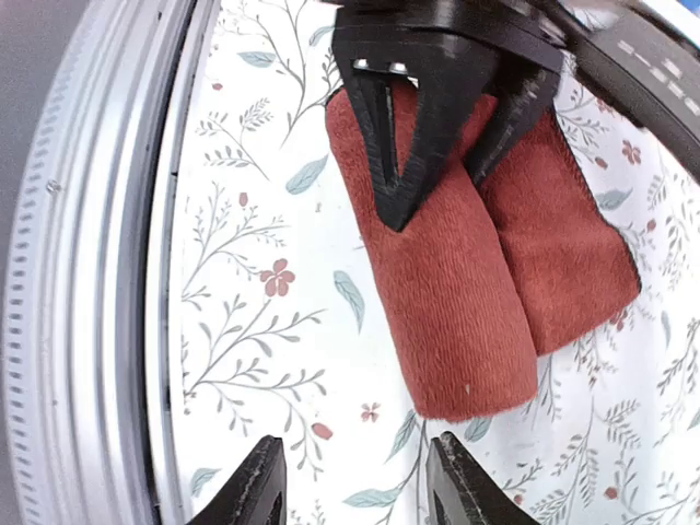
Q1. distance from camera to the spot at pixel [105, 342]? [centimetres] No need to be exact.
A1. Maybe 19 centimetres.

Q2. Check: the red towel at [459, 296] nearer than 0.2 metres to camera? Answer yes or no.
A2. Yes

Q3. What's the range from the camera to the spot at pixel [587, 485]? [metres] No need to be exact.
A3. Looks like 0.15 metres.

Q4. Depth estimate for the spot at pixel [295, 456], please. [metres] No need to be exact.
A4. 0.17 metres or so.

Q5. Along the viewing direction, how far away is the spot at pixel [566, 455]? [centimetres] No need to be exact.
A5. Looks like 15 centimetres.

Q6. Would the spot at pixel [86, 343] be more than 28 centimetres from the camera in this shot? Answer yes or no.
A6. No

